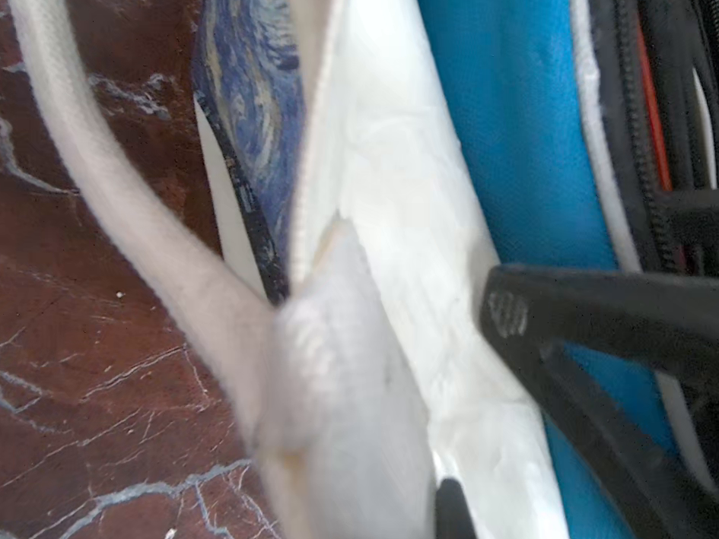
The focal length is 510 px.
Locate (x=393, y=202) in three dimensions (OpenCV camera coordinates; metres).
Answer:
(0.007, -0.012, 0.093)

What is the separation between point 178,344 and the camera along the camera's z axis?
21.4cm

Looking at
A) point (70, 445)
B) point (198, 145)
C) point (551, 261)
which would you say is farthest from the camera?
point (198, 145)

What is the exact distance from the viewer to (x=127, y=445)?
200mm

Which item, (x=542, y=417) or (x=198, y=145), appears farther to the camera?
(x=198, y=145)

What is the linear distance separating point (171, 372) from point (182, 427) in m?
0.020

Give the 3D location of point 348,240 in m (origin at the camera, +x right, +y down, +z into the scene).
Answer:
(-0.001, -0.005, 0.083)

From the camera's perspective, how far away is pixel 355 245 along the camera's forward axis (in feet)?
0.277

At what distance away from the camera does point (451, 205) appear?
0.319 feet

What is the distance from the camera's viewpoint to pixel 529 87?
93 millimetres

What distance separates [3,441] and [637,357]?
0.189m

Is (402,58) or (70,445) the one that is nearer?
(402,58)

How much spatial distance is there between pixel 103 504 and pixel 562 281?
17.7cm

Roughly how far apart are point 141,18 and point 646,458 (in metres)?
0.239

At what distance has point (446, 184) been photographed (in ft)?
0.317

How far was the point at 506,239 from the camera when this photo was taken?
10.3cm

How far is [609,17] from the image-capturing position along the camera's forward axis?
0.087 metres

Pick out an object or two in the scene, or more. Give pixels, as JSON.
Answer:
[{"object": "handle", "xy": [48, 26]}]
